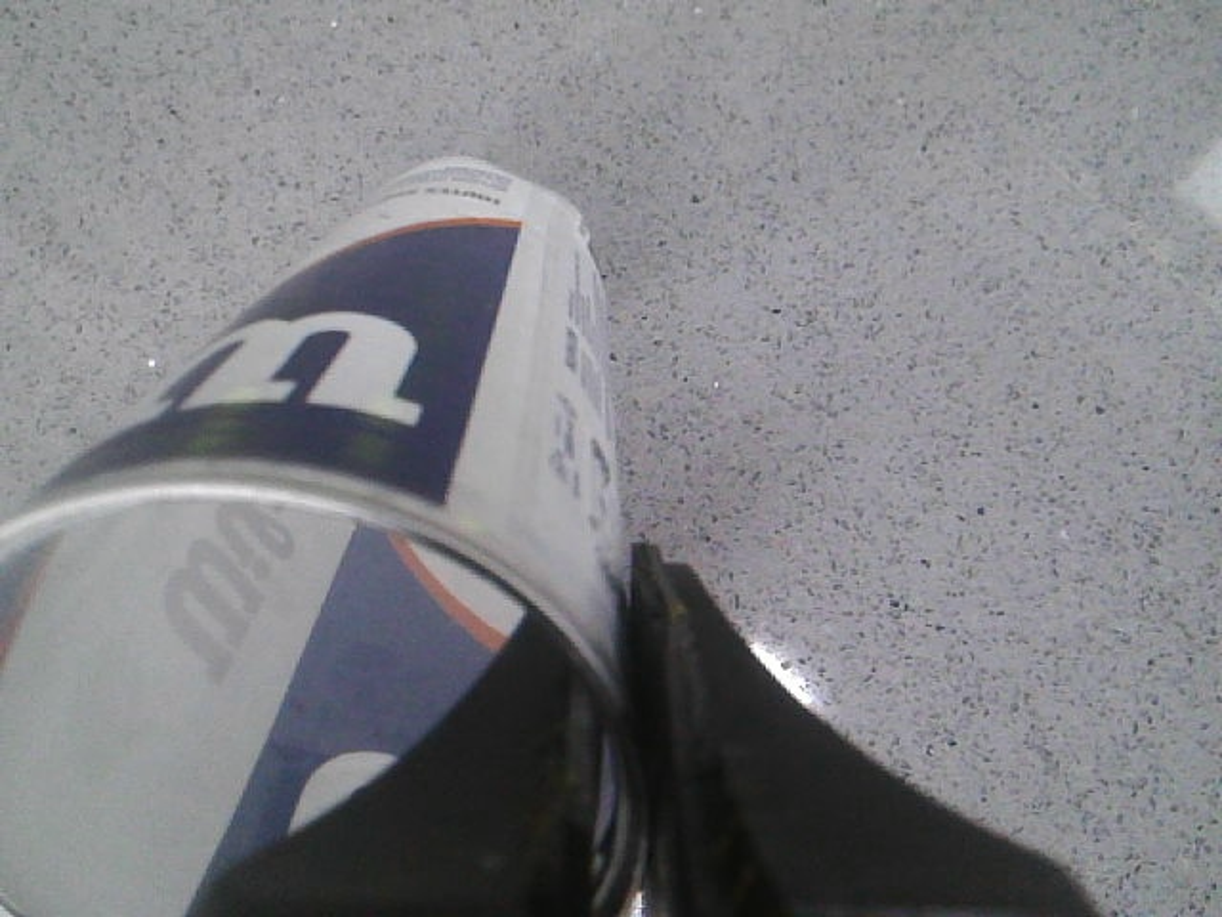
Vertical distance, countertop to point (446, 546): 21.6 cm
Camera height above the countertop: 30.3 cm
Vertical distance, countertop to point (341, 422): 21.1 cm
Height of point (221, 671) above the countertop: 15.2 cm
